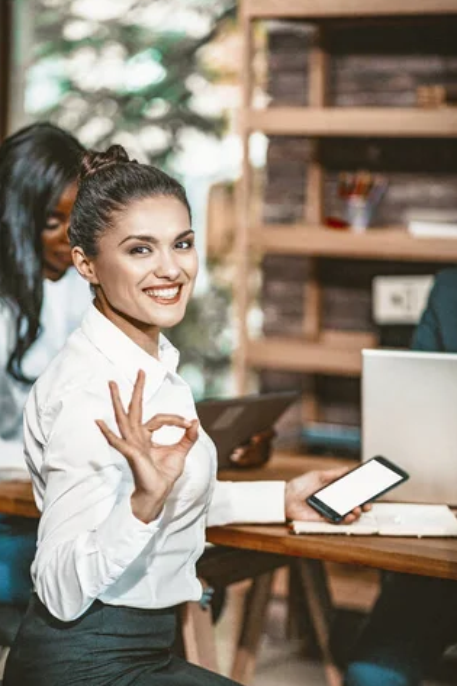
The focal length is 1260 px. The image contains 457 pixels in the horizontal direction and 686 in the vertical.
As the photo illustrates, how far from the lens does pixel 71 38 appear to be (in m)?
5.30

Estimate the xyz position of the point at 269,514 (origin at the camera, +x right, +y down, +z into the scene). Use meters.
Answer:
(0.08, 0.32, 2.36)

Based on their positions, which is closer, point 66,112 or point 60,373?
point 60,373

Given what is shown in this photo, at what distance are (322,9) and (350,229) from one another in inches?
29.1

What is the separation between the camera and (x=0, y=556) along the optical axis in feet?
8.97

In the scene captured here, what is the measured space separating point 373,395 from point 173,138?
2825mm

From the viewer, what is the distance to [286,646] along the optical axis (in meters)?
4.06

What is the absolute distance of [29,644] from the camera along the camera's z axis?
1.80 meters

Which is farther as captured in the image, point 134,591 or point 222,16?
point 222,16

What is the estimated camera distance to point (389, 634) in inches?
105

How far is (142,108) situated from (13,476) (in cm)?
271

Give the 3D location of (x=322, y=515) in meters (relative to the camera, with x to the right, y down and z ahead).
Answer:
(0.18, 0.32, 2.36)

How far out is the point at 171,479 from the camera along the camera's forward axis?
1683 mm

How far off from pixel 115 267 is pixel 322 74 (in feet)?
9.42

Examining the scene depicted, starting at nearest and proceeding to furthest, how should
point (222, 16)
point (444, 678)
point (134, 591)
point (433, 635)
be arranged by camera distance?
point (134, 591) < point (433, 635) < point (444, 678) < point (222, 16)

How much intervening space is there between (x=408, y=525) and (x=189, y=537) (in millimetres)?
603

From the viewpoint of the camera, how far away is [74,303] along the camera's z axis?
10.5 ft

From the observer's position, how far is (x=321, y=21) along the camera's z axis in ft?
14.7

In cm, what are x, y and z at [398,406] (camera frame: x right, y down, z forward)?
(34, 13, 250)

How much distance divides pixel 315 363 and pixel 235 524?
2050 millimetres

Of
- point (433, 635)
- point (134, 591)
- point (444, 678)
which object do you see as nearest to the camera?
point (134, 591)

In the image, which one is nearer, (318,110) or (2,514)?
(2,514)

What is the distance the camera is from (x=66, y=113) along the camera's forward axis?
5312mm
